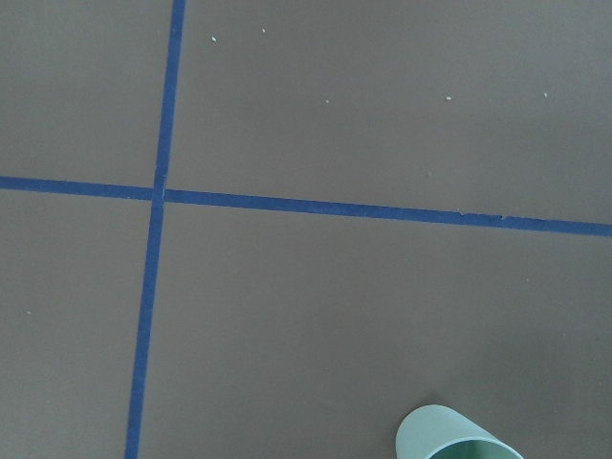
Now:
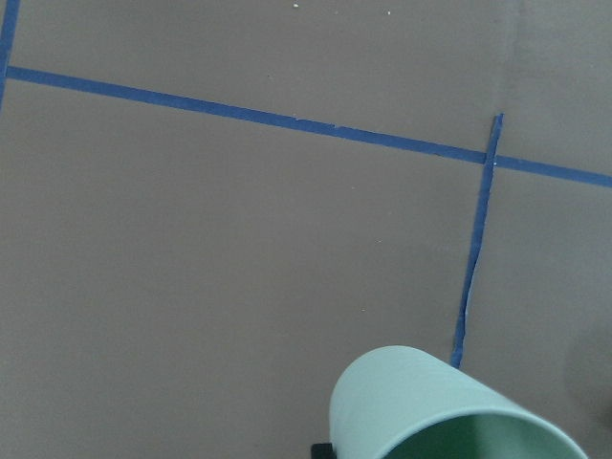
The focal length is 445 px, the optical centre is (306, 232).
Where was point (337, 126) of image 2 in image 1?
[504, 217]
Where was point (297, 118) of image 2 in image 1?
[462, 212]
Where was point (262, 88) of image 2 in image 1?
[422, 185]
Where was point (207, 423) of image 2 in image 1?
out of view
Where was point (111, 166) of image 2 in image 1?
[275, 282]
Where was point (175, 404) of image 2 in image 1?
out of view
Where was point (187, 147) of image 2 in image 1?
[351, 254]
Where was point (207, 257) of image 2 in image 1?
[382, 369]
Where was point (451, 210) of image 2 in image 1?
out of view
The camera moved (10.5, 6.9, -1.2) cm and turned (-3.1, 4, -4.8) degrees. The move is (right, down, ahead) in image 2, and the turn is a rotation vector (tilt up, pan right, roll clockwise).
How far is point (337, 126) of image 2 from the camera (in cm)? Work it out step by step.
In image 1: (504, 217)
Lens distortion: small
With the camera's turn undone = (504, 217) rotated by (3.1, -4, 4.8) degrees = (470, 209)
Parallax in x = 470 - 337 = 133 px
Pixels from centre = 470 - 306 = 164 px
Depth = (focal length * move right - pixels from centre * move ahead) / parallax = (445 * 10.5 - 164 * (-1.2)) / 133 = (4672.5 - (-196.8)) / 133 = 4869.3 / 133 = 36.6 cm
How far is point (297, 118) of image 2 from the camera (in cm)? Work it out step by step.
In image 1: (462, 212)
Lens distortion: small
With the camera's turn undone = (462, 212) rotated by (3.1, -4, 4.8) degrees = (430, 200)
Parallax in x = 430 - 297 = 133 px
Pixels from centre = 430 - 306 = 124 px
Depth = (focal length * move right - pixels from centre * move ahead) / parallax = (445 * 10.5 - 124 * (-1.2)) / 133 = (4672.5 - (-148.8)) / 133 = 4821.3 / 133 = 36.3 cm
